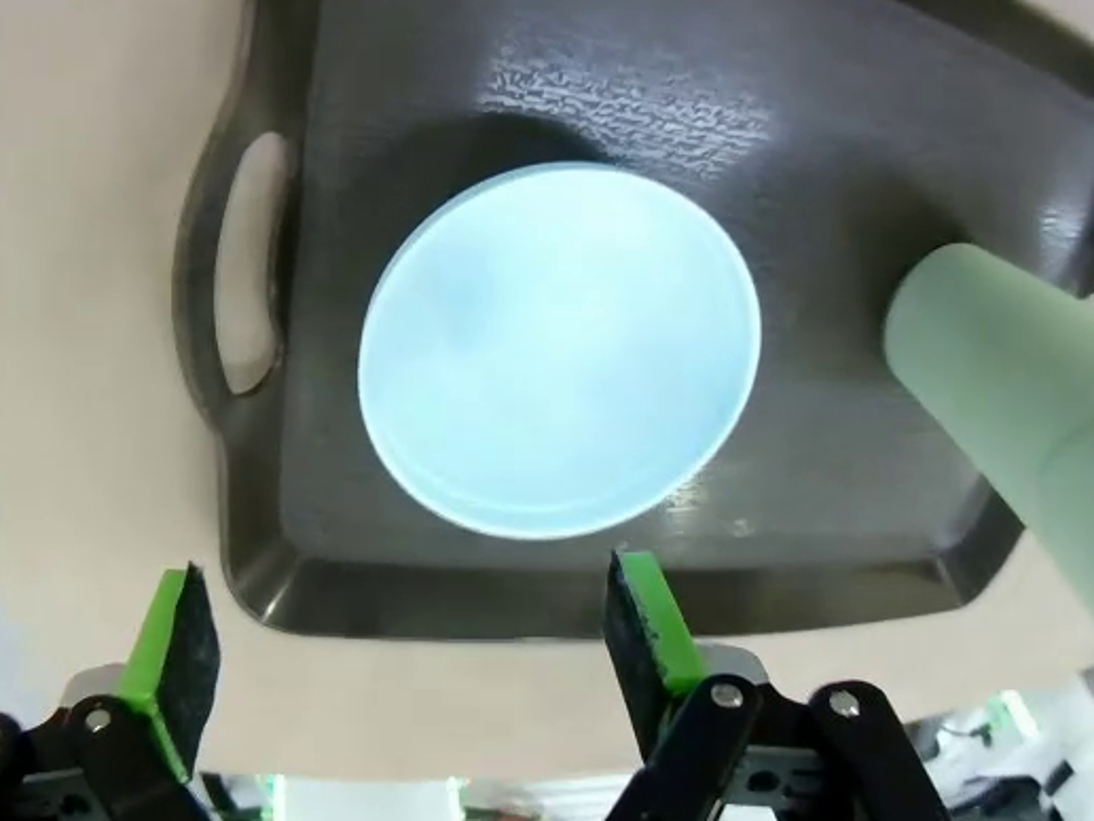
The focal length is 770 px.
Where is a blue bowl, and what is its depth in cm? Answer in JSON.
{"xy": [559, 348], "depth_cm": 25.3}
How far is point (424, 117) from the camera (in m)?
0.226
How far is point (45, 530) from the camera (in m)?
0.280
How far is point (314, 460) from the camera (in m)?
0.276
